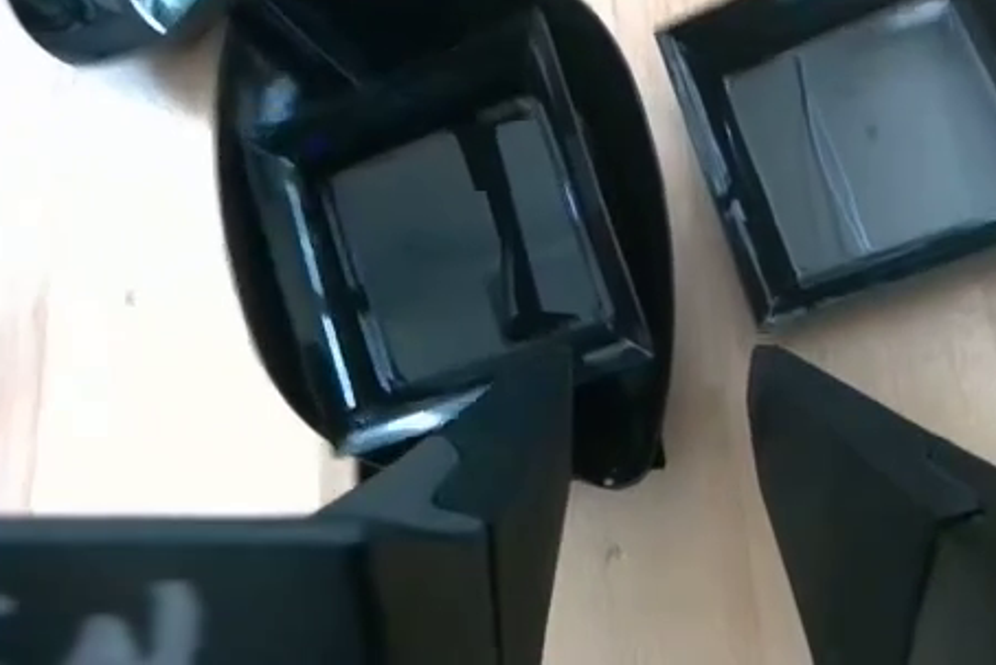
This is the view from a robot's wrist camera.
fingertips to the square plate seen at column 907, row 104 (cm) ... right 4.8, then up 3.8, then forward 4.1
remaining stroke from the jaw tips to the rounded plate seen at column 422, row 20 (cm) ... 3.3
lateral gap from the fingertips to the rounded plate seen at column 422, row 20 (cm) ... left 4.0
